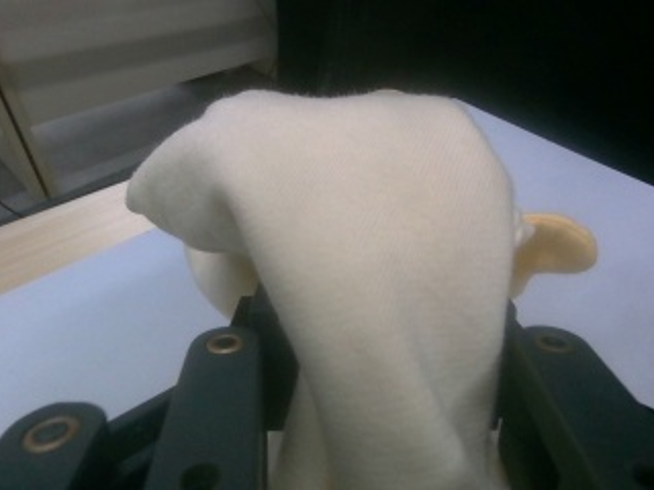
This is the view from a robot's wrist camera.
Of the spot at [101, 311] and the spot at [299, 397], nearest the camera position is the spot at [299, 397].
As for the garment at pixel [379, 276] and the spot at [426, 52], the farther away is the spot at [426, 52].
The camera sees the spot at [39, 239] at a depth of 34.6 centimeters.
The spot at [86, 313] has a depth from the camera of 27.6 centimeters.
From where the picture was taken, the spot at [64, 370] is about 24.6 centimeters away.
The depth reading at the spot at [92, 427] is 6.0 centimeters.
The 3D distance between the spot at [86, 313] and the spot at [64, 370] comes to 4.1 centimeters.
